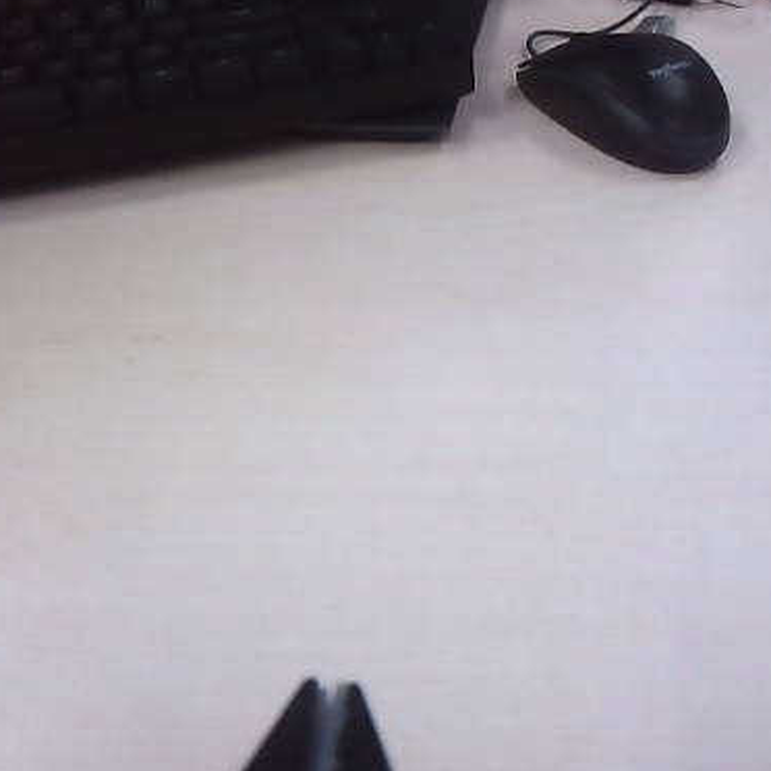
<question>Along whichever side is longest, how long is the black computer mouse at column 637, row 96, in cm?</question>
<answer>around 9 cm</answer>
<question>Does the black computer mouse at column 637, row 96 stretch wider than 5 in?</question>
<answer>no</answer>
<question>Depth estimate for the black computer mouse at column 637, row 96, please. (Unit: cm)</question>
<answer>I'd say 38 cm.</answer>
